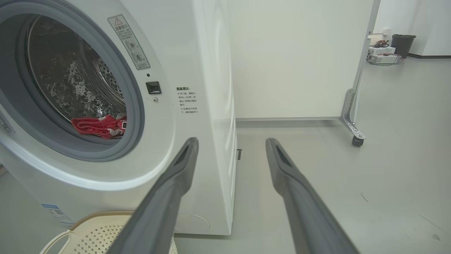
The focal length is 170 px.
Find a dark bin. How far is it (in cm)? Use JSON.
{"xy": [402, 43], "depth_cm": 191.5}
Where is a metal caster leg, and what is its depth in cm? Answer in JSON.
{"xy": [354, 130], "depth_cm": 80.5}
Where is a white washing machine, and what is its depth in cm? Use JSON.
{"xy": [197, 70], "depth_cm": 24.9}
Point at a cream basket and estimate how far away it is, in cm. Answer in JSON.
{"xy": [88, 233], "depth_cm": 43.8}
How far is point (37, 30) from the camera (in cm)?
33.4
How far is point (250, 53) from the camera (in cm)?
75.9
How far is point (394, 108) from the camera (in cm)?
106.6
